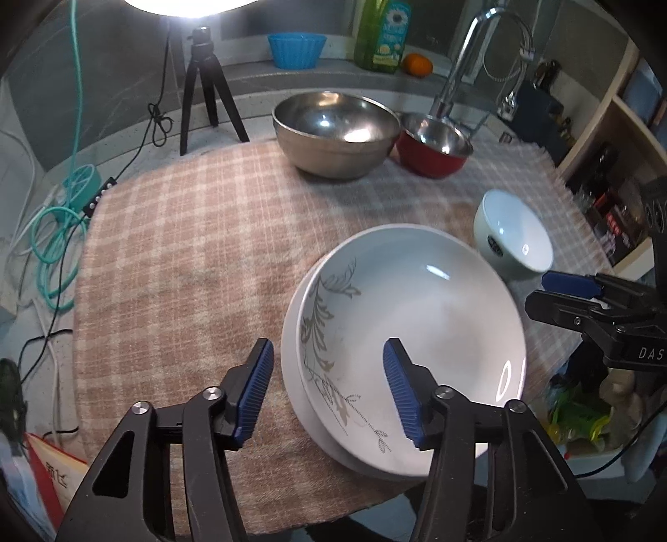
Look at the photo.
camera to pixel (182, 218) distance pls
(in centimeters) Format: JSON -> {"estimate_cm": 24}
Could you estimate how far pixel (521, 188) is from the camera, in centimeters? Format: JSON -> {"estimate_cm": 37}
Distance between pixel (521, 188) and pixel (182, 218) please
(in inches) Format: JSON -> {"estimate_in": 22}
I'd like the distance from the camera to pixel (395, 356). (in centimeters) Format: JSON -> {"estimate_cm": 10}
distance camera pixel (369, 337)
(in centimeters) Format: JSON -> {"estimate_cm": 18}
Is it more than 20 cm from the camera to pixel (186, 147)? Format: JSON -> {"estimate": true}
